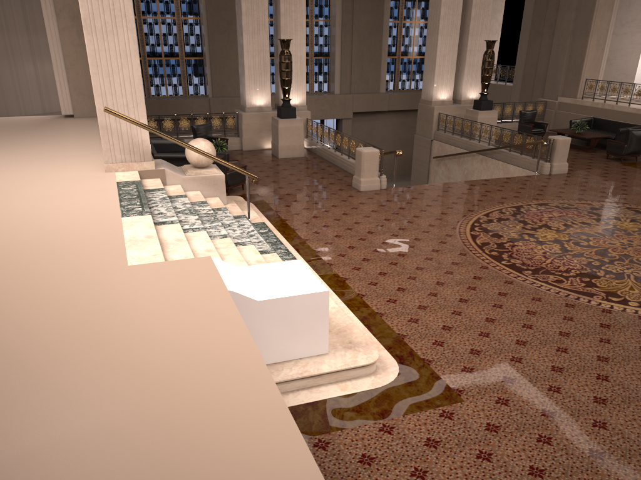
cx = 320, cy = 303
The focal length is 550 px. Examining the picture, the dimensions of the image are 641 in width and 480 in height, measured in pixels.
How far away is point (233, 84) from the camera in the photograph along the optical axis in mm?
20967

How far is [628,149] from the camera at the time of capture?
45.6 ft

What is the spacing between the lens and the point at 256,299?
4820 mm

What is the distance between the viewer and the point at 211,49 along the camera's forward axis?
20.2m

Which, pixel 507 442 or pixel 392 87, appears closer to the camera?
pixel 507 442

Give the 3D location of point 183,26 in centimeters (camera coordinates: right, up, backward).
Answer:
(-502, 1013, -2016)

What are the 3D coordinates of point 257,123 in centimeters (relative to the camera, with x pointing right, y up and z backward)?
(-171, 490, -1501)

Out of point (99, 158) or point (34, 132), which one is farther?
point (34, 132)

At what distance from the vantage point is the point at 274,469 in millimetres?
2736

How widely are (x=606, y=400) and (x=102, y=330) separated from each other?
4273 mm

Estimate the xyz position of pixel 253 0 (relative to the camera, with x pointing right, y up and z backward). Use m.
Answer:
(-1.69, 7.68, -13.99)

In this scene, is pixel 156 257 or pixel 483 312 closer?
pixel 156 257

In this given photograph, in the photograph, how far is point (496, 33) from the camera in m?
21.7

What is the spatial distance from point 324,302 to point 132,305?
65.9 inches

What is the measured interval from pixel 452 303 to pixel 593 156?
10752 mm

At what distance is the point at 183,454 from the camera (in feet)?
9.28

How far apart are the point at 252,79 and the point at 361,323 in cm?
1085

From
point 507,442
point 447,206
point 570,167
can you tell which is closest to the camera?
point 507,442

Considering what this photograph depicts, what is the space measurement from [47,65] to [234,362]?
20006 mm

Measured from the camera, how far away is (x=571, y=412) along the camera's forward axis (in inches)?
187

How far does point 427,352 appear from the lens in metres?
5.61

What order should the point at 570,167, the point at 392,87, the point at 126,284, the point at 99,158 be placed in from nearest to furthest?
the point at 126,284 → the point at 99,158 → the point at 570,167 → the point at 392,87

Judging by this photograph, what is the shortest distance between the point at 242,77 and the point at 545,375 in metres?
12.6
